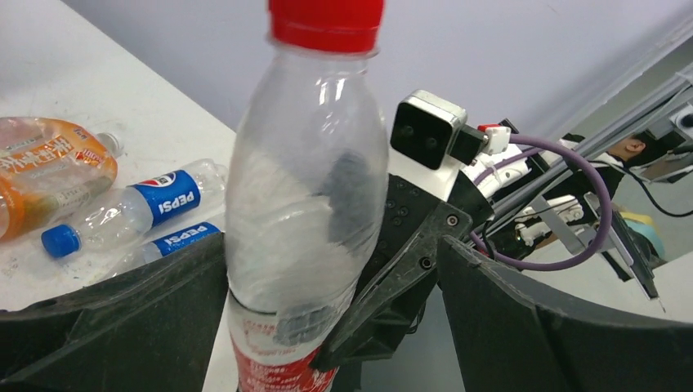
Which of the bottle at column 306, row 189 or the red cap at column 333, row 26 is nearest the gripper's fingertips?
The bottle.
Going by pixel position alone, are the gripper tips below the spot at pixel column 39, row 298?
No.
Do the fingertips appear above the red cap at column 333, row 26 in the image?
No.
